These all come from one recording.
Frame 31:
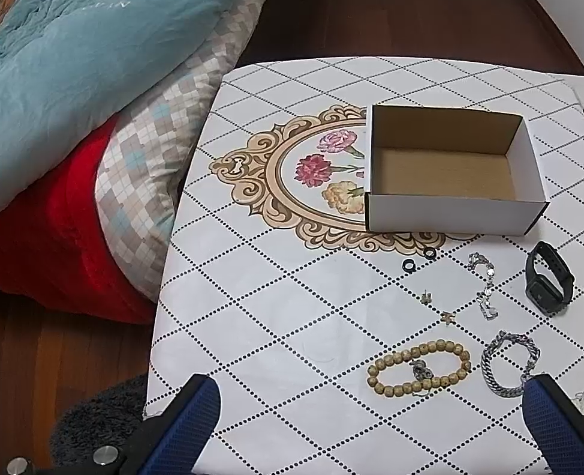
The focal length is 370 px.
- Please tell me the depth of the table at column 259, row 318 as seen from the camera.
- About 0.365 metres
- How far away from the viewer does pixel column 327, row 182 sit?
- About 0.424 metres
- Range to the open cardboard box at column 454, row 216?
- About 0.333 metres
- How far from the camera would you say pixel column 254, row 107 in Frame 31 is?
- About 0.509 metres
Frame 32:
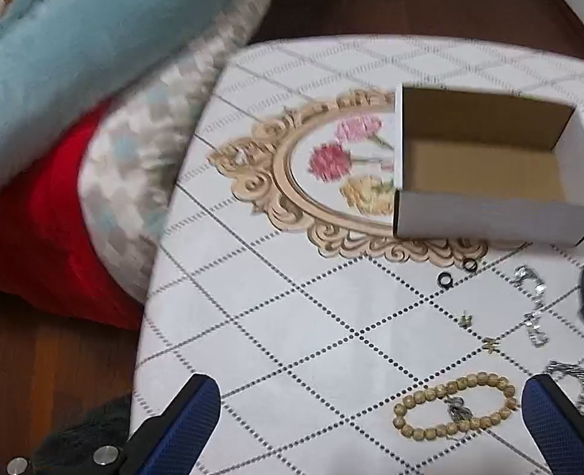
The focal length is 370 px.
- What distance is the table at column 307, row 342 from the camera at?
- About 0.287 metres
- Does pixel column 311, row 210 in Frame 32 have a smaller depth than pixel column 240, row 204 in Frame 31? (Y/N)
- Y
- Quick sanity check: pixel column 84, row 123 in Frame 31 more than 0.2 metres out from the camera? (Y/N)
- Y
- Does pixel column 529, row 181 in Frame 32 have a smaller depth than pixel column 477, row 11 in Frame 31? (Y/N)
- Y
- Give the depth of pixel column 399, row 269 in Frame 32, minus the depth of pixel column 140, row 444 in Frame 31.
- 0.223 metres
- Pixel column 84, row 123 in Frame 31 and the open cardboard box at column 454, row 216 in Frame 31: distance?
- About 0.487 metres
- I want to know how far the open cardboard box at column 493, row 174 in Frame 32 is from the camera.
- About 0.317 metres
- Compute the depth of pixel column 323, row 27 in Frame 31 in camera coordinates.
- About 1.341 metres
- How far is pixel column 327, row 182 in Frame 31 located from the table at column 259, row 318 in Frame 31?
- About 0.173 metres
